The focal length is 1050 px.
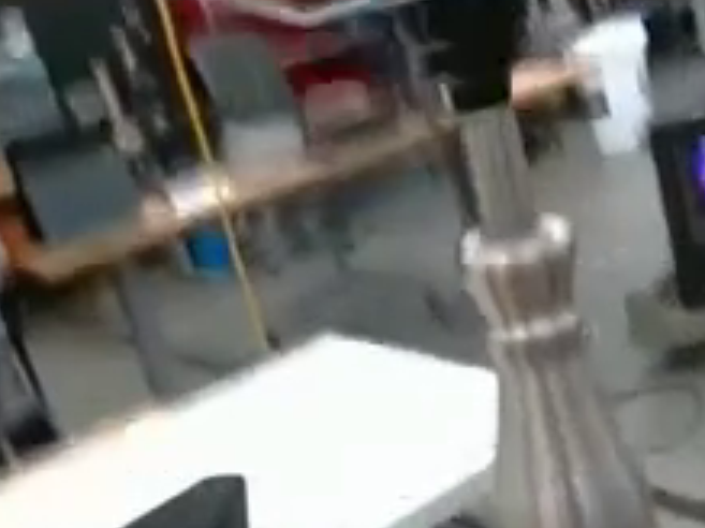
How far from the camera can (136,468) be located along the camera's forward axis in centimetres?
51.5

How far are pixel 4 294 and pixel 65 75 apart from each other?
2856mm

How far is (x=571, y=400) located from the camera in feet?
1.07

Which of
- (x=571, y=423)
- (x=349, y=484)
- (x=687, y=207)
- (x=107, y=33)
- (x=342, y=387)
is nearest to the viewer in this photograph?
(x=571, y=423)

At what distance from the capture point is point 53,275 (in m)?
2.34

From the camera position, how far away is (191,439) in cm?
53.2

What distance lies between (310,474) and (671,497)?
1.89 metres

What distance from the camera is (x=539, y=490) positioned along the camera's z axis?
333mm

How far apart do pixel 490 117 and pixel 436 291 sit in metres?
3.61

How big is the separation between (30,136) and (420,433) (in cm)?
206.7

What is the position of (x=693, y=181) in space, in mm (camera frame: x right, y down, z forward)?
(866, -206, 2624)

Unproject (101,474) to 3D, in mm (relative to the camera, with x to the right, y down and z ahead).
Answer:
(-127, 107, 523)

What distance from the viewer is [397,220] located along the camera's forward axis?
4.38 m

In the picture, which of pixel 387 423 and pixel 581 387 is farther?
pixel 387 423

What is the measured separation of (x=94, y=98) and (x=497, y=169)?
16.420 feet

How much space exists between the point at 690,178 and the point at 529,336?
2.45 m

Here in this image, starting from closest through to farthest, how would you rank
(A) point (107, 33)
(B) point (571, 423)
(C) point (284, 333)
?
1. (B) point (571, 423)
2. (C) point (284, 333)
3. (A) point (107, 33)

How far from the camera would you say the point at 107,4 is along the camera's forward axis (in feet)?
16.58

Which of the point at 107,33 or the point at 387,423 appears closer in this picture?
the point at 387,423

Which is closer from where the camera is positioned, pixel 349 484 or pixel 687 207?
pixel 349 484

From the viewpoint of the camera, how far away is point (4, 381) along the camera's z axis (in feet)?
7.73

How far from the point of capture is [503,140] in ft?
1.02

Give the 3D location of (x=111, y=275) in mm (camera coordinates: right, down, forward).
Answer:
(-624, 33, 2717)
